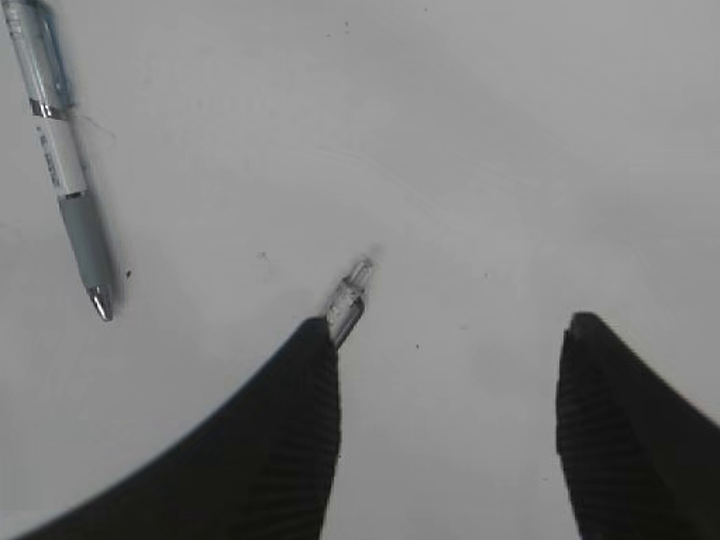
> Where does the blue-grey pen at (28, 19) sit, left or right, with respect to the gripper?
Left.
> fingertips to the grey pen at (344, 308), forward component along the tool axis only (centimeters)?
15.6 cm.
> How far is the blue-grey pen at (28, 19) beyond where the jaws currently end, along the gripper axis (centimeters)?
18.5 cm.
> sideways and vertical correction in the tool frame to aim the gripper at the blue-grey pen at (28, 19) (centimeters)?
16.2 cm left; 2.1 cm up.
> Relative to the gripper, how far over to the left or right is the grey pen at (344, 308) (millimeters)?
42 mm left.
